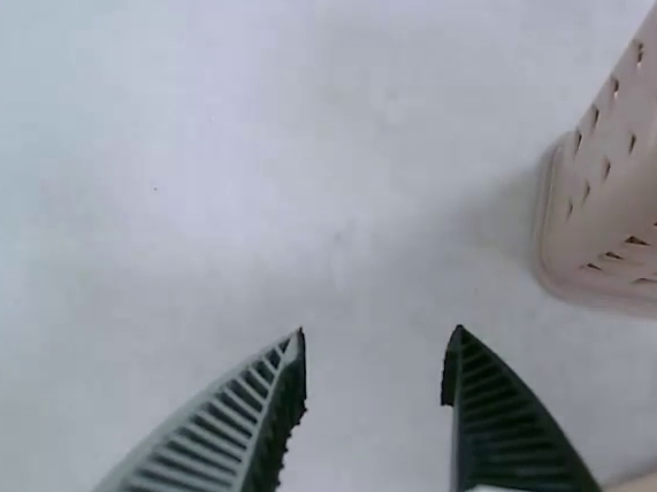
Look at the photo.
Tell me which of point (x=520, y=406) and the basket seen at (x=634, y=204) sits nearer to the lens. Point (x=520, y=406) is the nearer one.
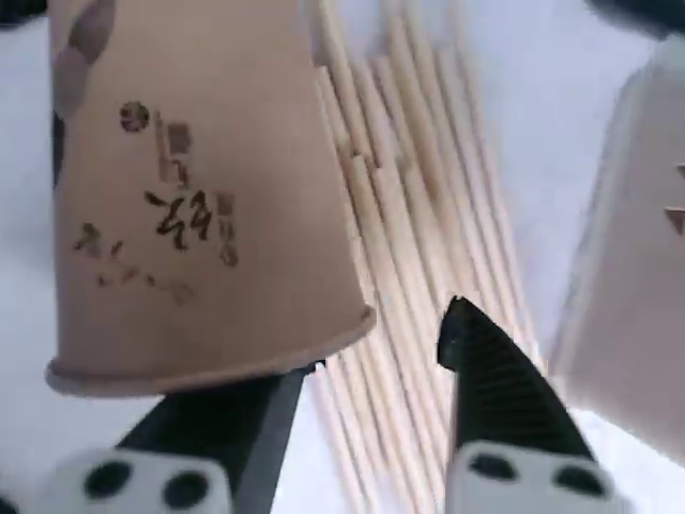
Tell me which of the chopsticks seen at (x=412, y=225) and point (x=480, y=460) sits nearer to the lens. Point (x=480, y=460) is the nearer one.
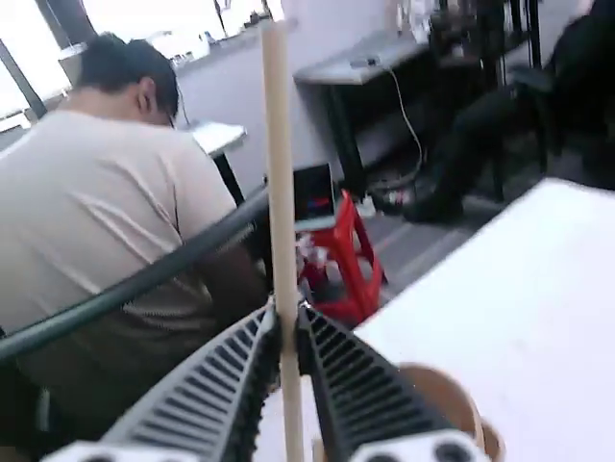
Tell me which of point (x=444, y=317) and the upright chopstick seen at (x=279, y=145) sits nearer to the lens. The upright chopstick seen at (x=279, y=145) is the nearer one.
